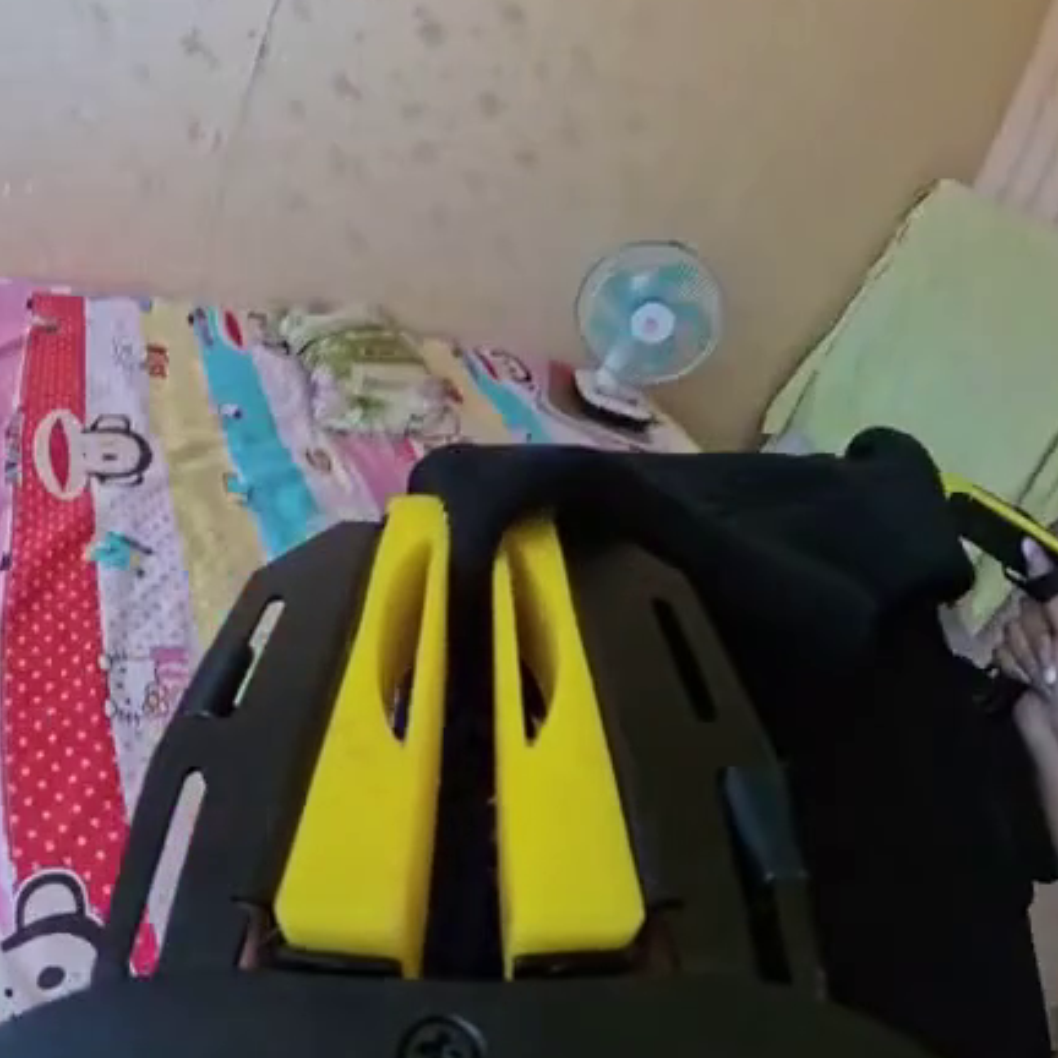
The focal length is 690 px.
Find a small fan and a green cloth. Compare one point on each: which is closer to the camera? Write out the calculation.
Small fan: pixel (647, 317), depth ≈ 147.3 cm
Green cloth: pixel (990, 334), depth ≈ 173.0 cm
Comparison: 147.3 < 173.0
Answer: small fan
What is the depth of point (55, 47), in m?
0.902
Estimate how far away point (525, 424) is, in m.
1.425
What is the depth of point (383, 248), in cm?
141.3
